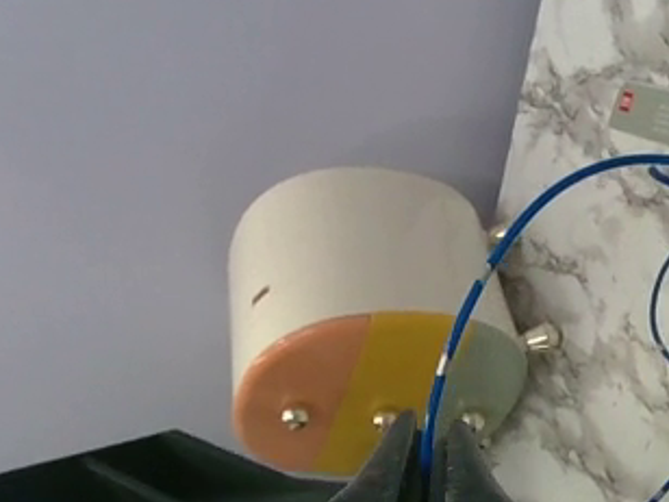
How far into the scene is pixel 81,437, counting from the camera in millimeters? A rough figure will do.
859 millimeters.
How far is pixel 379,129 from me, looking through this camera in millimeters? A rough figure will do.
841 millimeters.
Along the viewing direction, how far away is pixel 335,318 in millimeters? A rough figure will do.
623 millimeters.
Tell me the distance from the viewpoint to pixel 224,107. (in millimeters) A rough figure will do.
804 millimeters.
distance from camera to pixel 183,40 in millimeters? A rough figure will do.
779 millimeters.
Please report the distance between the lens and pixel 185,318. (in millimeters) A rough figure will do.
855 millimeters.
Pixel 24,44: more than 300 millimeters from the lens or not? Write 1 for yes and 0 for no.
1
